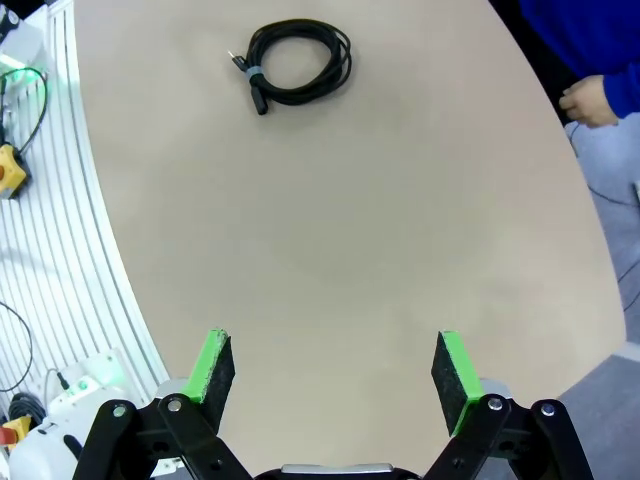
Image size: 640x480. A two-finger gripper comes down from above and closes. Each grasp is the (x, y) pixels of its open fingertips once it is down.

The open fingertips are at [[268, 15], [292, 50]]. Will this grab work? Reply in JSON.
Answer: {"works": true}

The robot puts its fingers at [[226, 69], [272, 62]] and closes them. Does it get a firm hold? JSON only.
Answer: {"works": true}

